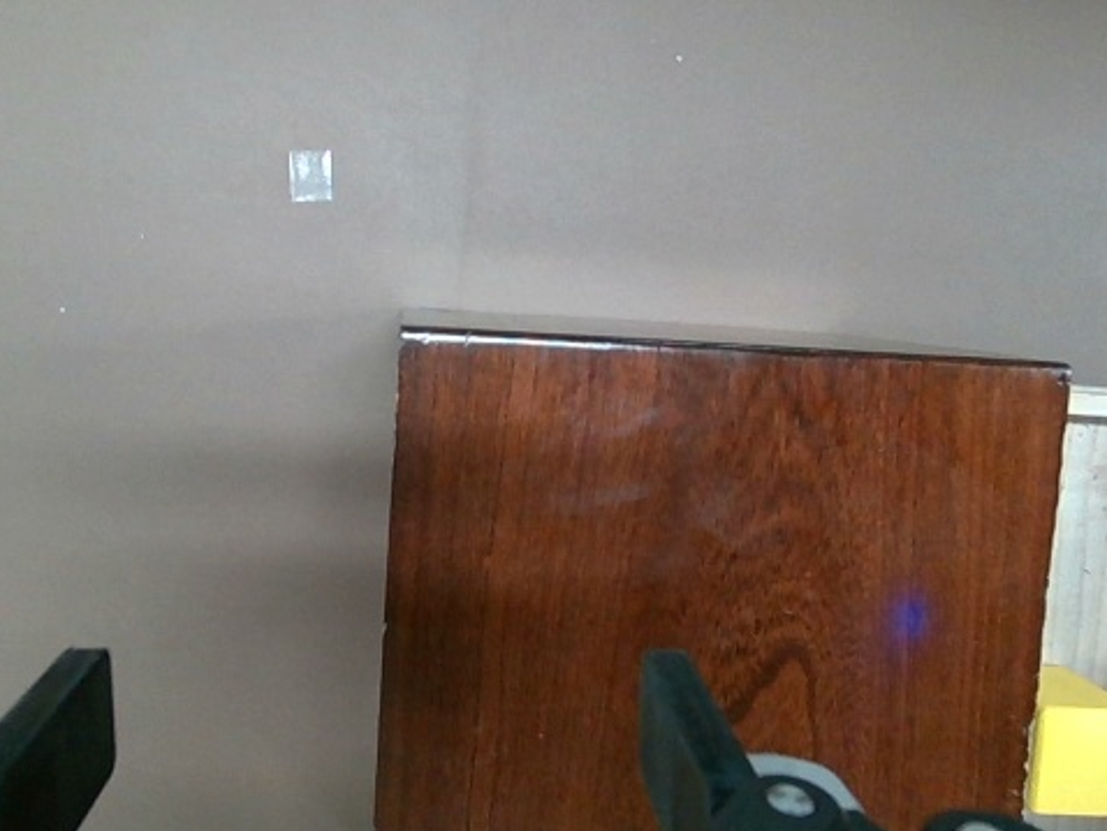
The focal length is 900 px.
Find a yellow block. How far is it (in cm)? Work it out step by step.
Position in the image: (1089, 732)
Opposite edges: (1079, 813), (1094, 687)
Apparent size = sqrt((1094 - 1079)**2 + (813 - 687)**2) = 127 px
True size ~ 5.5 cm
Depth = focal length * true size / apparent size = 900 * 5.5 / 127 = 39.0 cm
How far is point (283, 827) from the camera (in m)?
0.557
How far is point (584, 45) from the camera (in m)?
0.531
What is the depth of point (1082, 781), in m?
0.397
